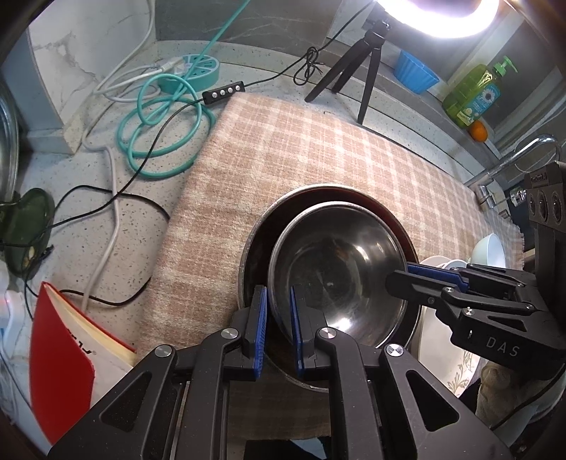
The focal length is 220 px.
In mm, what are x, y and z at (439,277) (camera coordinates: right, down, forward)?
(117, 31, 125)

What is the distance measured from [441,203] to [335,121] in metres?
0.228

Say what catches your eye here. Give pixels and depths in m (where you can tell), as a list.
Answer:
- small orange (478,130)
- green soap bottle (474,92)
- bright ring light (438,17)
- tap (509,159)
- tan checked cloth (318,149): 0.257 m
- blue cup (414,71): 0.293 m

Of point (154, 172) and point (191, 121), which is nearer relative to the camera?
point (154, 172)

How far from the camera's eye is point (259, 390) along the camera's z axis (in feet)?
0.517

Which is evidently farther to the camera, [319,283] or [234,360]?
[319,283]

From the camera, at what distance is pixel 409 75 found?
1.016ft

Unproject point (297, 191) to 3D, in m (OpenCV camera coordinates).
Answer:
(0.012, -0.028, 0.140)

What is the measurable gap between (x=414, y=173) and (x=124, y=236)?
0.422m

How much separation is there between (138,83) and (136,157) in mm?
205

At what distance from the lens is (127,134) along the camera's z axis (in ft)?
0.764

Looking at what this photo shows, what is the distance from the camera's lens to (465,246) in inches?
11.25

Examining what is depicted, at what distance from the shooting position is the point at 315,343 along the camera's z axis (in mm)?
74

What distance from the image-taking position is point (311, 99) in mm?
334

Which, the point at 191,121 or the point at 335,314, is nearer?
the point at 335,314

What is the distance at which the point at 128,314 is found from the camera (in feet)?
0.559

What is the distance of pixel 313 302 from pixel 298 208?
0.218 feet

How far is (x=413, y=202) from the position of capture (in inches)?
10.82
